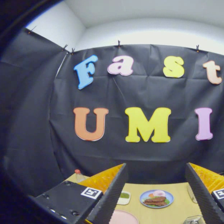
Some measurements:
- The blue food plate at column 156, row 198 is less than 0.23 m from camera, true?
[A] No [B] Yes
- A
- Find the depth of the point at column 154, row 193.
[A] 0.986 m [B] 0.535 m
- B
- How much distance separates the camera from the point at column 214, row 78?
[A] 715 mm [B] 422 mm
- A
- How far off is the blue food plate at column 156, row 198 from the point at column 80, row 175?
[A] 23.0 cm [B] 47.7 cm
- B
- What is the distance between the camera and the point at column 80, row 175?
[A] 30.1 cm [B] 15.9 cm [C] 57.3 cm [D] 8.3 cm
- C
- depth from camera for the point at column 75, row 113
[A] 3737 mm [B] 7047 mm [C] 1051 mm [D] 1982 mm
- C
